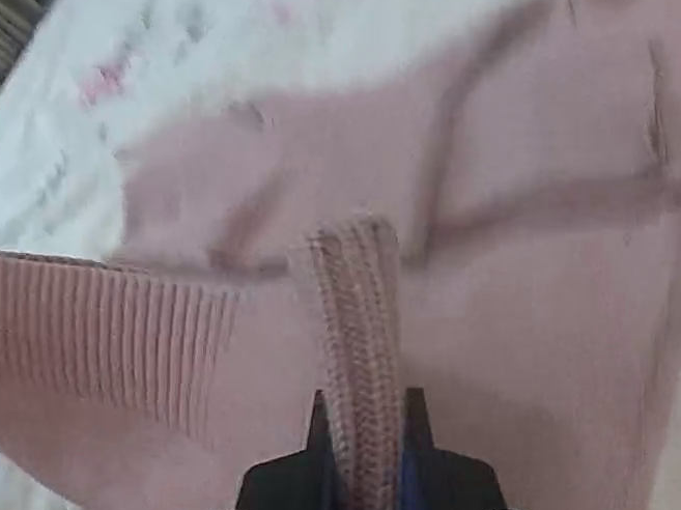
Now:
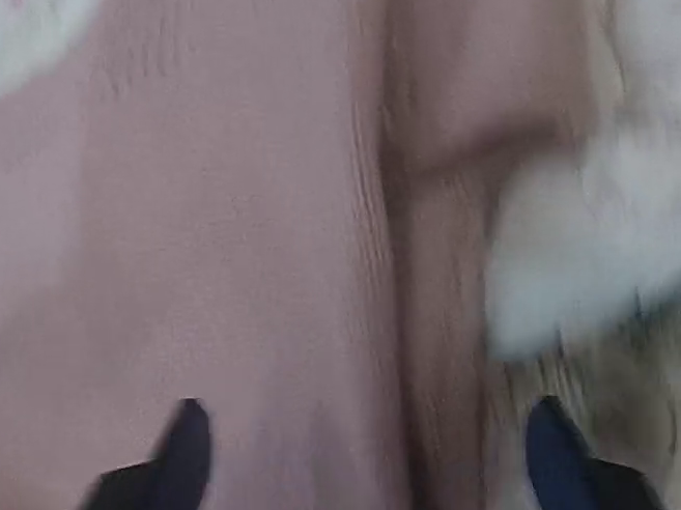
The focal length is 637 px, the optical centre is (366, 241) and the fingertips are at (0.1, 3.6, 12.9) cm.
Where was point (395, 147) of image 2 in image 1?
[653, 183]
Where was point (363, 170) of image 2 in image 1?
[639, 200]
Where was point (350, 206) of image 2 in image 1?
[634, 220]
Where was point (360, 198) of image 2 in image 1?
[638, 216]
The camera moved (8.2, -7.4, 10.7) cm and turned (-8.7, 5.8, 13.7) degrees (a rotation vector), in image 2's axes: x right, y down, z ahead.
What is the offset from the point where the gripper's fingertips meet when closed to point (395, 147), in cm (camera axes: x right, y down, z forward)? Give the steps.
Same point in image 1: (653, 183)
Lens distortion: too large to triangulate
Depth by eye ≈ 16.2 cm
Right of the camera = (x - centre x) · depth / focal length = (395 - 366) · 16.2 / 637 = 0.7 cm
Down from the camera = (y - centre y) · depth / focal length = (147 - 241) · 16.2 / 637 = -2.4 cm
From the fingertips = (right, down, depth) - fingertips = (0.7, -2.4, 16.2) - (0.1, 3.6, 12.9) = (0.6, -6.0, 3.3) cm
Would closing now pinch that exact spot? no
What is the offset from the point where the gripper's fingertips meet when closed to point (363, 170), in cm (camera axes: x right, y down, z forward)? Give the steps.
Same point in image 1: (639, 200)
Lens distortion: too large to triangulate
Depth by eye ≈ 15.8 cm
Right of the camera = (x - centre x) · depth / focal length = (363 - 366) · 15.8 / 637 = -0.1 cm
Down from the camera = (y - centre y) · depth / focal length = (170 - 241) · 15.8 / 637 = -1.8 cm
From the fingertips = (right, down, depth) - fingertips = (-0.1, -1.8, 15.8) - (0.1, 3.6, 12.9) = (-0.2, -5.4, 2.9) cm
Would closing now pinch that exact spot? no
